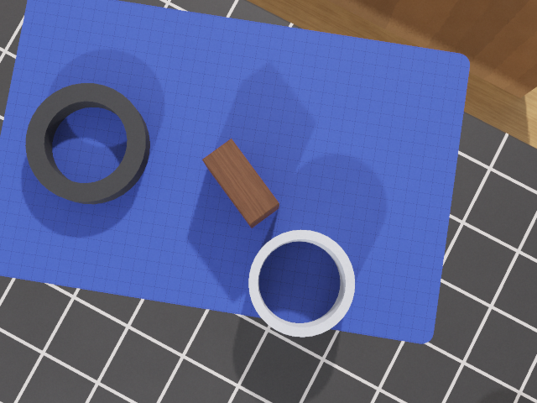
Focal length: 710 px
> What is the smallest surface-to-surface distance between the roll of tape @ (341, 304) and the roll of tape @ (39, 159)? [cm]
13.3 centimetres
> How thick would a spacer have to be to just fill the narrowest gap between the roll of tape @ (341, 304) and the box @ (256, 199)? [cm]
2.1 centimetres
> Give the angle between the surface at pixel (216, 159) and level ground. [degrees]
0°
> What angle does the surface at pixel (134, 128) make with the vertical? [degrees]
90°
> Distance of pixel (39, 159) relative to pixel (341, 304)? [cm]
30.2 centimetres
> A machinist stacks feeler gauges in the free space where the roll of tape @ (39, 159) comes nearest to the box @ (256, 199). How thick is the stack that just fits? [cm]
5.6 centimetres
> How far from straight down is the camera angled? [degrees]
6°
